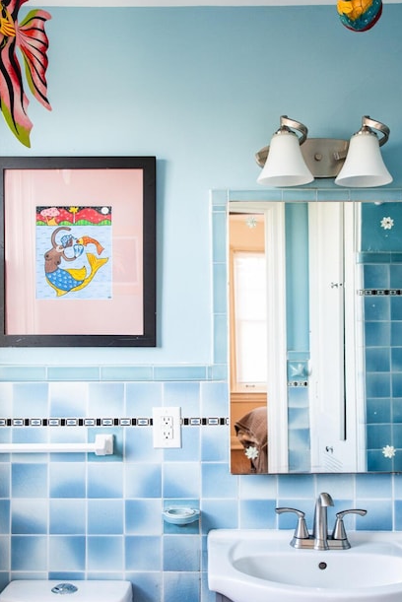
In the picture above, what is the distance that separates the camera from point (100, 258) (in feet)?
6.02

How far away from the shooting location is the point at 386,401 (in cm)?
179

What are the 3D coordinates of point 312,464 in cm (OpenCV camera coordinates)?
(32, 46, 178)

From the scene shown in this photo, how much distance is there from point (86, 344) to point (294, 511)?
742 millimetres

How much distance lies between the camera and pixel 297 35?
1886mm

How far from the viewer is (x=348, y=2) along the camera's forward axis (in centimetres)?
152

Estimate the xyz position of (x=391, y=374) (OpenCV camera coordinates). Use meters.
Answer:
(0.54, 0.21, 1.79)

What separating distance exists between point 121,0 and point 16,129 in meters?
0.65

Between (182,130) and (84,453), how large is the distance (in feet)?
3.22

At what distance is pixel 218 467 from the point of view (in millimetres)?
1812

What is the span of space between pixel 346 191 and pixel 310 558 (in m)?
1.02

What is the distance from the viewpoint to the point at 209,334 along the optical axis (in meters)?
1.84

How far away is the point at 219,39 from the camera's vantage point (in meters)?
1.89

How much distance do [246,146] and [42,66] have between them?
60cm

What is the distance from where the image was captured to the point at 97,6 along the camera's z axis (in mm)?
1889

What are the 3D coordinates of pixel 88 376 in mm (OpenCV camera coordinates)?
(-327, 221, 1829)

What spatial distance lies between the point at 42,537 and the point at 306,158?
133 centimetres

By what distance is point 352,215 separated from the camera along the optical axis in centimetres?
182
